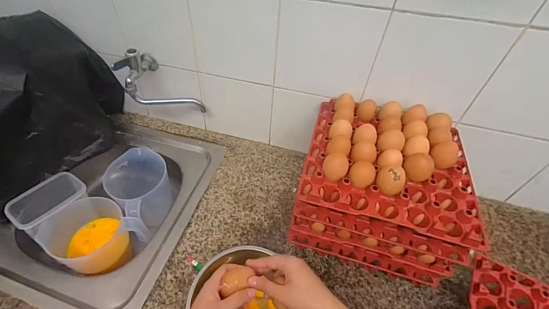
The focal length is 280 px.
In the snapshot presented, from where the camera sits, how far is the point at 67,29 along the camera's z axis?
0.72 meters

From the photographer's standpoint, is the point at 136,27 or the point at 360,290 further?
the point at 136,27

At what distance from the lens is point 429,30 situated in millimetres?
526

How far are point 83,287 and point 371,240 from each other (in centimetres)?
57.1

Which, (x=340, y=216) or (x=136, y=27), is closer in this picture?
(x=340, y=216)

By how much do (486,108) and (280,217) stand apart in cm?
47.3

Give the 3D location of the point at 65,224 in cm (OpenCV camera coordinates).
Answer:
(-48.1, 16.2, 60.6)

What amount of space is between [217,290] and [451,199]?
419 mm

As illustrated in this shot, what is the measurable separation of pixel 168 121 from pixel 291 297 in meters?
0.68

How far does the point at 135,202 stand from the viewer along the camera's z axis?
634mm

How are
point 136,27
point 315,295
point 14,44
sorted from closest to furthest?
1. point 315,295
2. point 14,44
3. point 136,27

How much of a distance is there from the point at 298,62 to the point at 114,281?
0.61 meters

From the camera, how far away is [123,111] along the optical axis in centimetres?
88.3

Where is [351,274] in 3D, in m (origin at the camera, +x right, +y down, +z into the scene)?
(0.154, 0.244, 0.590)

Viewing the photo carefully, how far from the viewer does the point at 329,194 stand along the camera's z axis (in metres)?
0.51

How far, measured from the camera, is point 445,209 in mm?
510

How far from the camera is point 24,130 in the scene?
0.57 metres

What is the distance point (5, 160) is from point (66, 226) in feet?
0.62

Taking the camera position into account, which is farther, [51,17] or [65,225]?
[51,17]

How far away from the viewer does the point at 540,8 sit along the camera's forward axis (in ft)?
1.51

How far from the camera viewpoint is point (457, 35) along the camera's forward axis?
520 mm

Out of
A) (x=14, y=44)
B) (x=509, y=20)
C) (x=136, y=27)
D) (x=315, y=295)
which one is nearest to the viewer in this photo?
(x=315, y=295)

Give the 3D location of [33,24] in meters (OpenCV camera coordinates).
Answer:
(-0.530, -0.286, 0.567)
